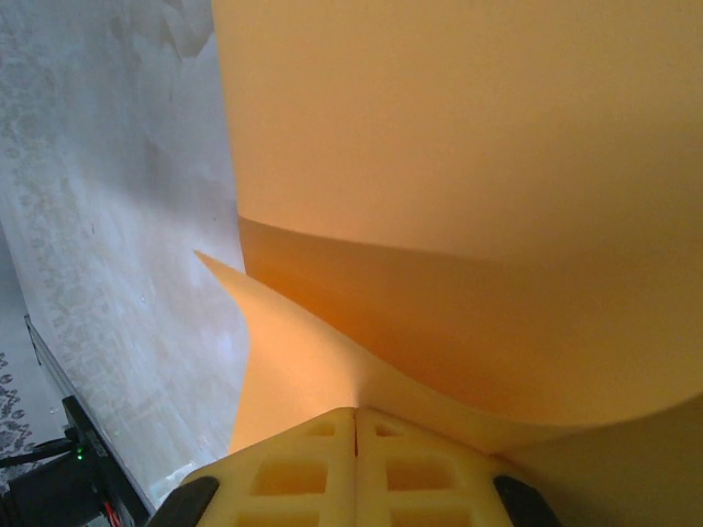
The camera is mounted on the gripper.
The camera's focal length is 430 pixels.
What is the Euclidean distance between the surface at (x=169, y=79) and the paper at (x=461, y=143)? -> ~3.6 inches
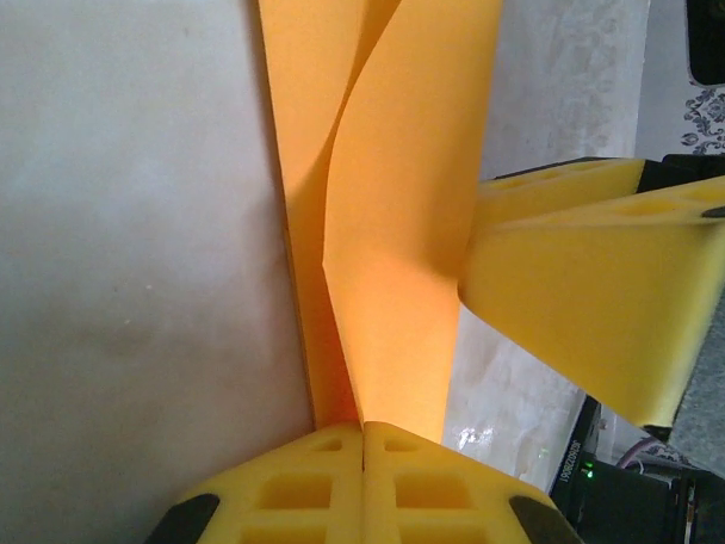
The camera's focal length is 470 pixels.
What is the Euclidean distance between the surface at (x=677, y=449) and the paper at (x=397, y=199)? -> ~2.4 inches
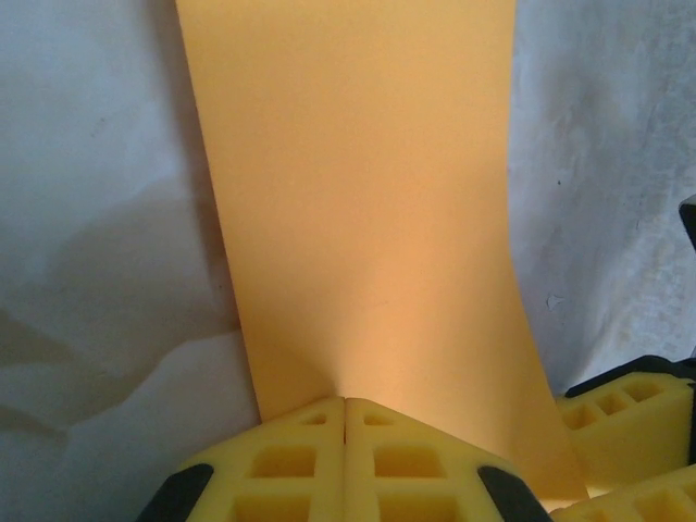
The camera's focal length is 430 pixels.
What is the Euclidean distance between the surface at (x=651, y=139) and the surface at (x=637, y=182)? -> ~1.1 inches
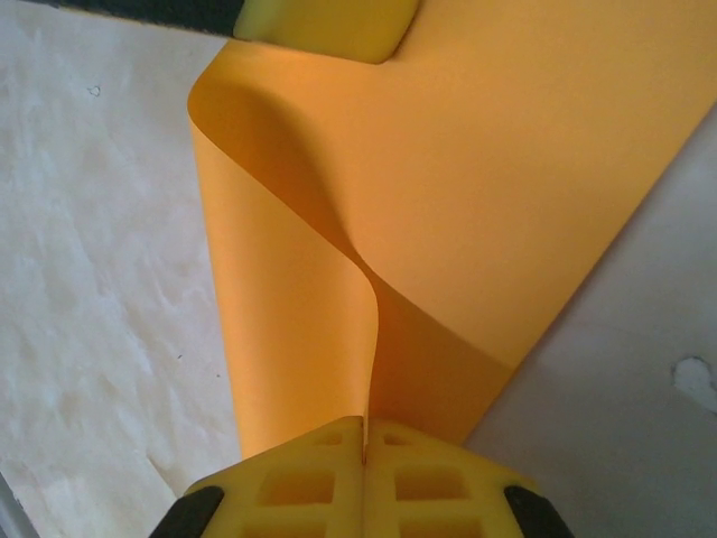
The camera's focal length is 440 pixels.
What is the Euclidean distance between the paper at (x=492, y=191) and the surface at (x=565, y=420)? -> ~1.7 inches
